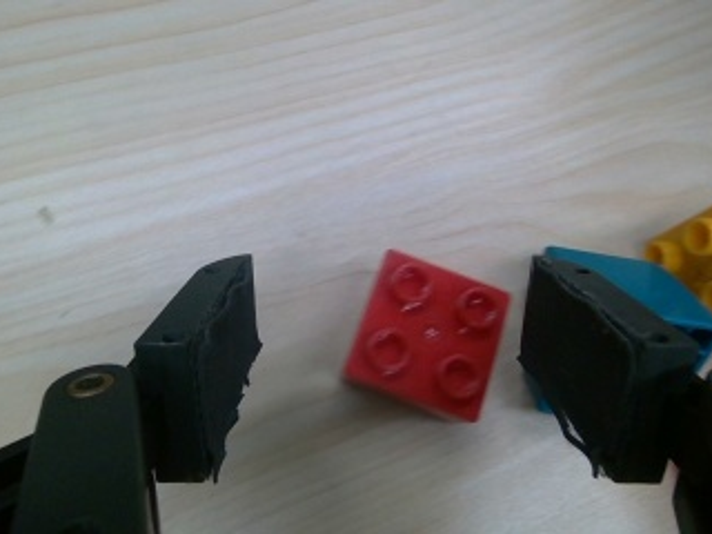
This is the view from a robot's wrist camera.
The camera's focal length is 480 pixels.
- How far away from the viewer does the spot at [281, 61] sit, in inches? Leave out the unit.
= 6.0
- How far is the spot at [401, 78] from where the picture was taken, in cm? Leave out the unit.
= 15.5
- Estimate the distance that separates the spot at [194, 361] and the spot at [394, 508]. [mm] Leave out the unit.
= 72
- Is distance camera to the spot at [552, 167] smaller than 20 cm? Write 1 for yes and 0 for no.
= 1
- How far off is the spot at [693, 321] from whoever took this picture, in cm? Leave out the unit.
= 10.4
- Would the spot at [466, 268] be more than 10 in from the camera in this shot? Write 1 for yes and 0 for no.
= 0
